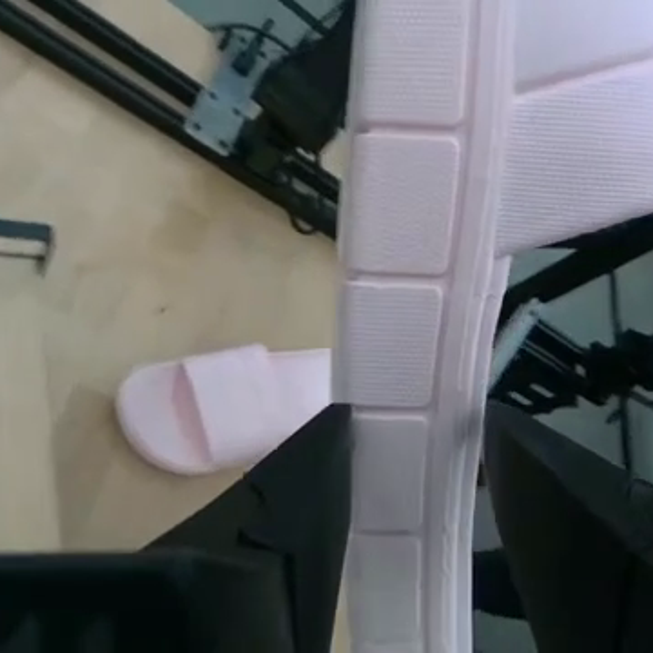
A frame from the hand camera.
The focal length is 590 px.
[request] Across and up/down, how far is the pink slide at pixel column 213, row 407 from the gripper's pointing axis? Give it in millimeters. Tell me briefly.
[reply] Move the gripper 135 millimeters left and 160 millimeters down.
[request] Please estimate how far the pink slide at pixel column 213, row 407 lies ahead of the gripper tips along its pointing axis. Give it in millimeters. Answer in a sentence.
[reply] Only counting the approach direction, the pink slide at pixel column 213, row 407 is forward of the fingertip plane by 321 millimeters.
